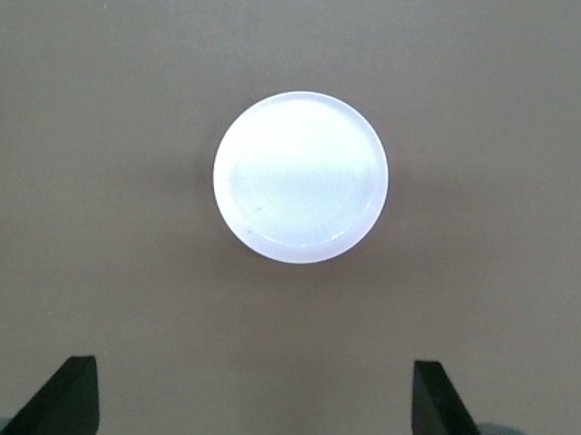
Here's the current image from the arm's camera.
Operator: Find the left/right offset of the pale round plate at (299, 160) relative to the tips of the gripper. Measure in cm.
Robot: right by 1.9 cm
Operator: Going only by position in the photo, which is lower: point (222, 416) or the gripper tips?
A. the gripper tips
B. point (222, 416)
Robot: B
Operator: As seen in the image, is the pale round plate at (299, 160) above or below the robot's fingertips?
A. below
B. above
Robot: B
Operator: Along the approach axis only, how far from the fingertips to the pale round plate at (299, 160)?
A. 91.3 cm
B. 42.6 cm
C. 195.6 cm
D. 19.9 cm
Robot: B
